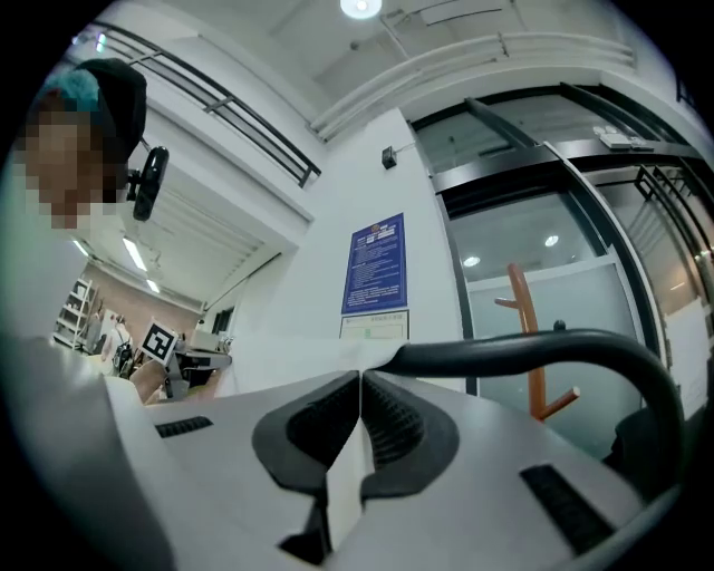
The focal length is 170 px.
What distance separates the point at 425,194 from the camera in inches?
28.04

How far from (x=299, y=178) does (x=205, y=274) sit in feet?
8.575

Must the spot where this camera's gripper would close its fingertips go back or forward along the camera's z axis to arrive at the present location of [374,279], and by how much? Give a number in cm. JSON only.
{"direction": "forward", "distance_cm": 58.5}

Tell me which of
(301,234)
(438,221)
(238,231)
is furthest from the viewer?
(238,231)

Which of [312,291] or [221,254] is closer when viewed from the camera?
[312,291]

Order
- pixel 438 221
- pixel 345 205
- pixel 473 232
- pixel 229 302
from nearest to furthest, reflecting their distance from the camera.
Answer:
1. pixel 438 221
2. pixel 473 232
3. pixel 345 205
4. pixel 229 302

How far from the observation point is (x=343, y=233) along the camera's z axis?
99.1 centimetres

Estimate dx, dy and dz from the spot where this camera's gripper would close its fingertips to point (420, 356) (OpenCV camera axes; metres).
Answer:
(0.051, -0.002, 0.012)

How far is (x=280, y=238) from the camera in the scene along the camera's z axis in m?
1.266

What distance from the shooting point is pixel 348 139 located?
2.098 m

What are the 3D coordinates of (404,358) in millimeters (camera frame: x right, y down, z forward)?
(32, 52, 118)

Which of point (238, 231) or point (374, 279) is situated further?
point (238, 231)

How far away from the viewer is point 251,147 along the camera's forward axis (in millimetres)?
956

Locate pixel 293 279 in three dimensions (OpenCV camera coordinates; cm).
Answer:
(-48.1, -6.8, 116.7)

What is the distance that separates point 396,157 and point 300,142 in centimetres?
194.7

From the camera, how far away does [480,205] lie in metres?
0.944

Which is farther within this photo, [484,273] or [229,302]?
[229,302]

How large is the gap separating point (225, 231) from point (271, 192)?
899mm

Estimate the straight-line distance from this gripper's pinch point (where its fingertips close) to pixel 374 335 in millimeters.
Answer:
502

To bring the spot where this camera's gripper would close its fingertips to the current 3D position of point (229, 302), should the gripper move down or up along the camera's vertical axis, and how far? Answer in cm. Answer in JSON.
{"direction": "down", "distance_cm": 23.6}

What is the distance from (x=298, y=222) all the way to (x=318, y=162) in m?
1.560

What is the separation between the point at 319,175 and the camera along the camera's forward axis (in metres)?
1.994

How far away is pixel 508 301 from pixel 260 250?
86.36 inches

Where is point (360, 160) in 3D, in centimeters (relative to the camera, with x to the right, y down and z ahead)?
(0.0, -121.6, 136.9)

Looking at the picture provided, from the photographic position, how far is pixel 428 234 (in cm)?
61.8

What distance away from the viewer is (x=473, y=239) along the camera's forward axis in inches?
35.75

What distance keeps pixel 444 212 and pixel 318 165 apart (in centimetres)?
218.5
